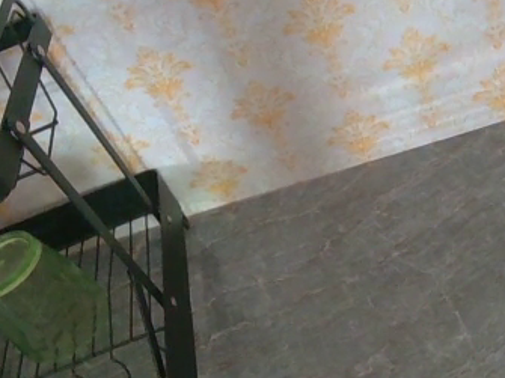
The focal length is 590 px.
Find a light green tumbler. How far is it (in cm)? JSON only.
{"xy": [33, 291], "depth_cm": 45.9}
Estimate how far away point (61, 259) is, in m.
0.487
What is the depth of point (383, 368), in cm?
43.0
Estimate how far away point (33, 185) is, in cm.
56.1
